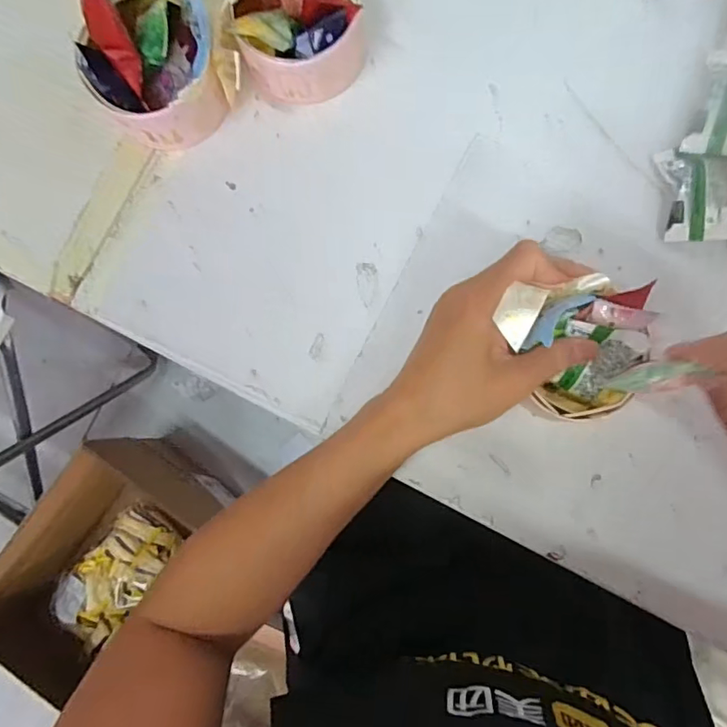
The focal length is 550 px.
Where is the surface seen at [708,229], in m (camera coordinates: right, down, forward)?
(0.222, -0.085, 0.336)

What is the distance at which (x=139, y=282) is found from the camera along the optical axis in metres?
0.39

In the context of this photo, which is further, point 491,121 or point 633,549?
point 491,121

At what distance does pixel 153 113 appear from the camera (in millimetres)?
365

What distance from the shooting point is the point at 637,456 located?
0.34 m

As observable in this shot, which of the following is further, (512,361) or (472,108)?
(472,108)

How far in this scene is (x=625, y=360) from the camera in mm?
293

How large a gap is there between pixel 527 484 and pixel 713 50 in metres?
0.31

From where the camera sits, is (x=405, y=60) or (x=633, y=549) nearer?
(x=633, y=549)

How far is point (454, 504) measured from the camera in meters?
0.35

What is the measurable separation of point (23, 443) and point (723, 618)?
985 millimetres

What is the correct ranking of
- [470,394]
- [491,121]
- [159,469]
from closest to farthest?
[470,394] → [491,121] → [159,469]

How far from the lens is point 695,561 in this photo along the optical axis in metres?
0.33

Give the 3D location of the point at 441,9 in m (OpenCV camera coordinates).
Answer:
(0.056, -0.247, 0.392)

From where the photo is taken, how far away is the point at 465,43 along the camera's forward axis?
0.39 meters

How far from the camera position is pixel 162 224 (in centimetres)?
38.8

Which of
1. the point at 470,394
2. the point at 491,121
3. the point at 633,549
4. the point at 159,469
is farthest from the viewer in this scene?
the point at 159,469

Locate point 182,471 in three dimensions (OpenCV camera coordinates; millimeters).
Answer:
(-330, 204, 1032)

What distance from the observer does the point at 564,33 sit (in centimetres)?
38.0

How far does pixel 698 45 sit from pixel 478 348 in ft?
0.89

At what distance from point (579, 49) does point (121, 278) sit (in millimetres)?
351

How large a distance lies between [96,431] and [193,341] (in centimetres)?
95.2

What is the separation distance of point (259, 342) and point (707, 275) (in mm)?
299
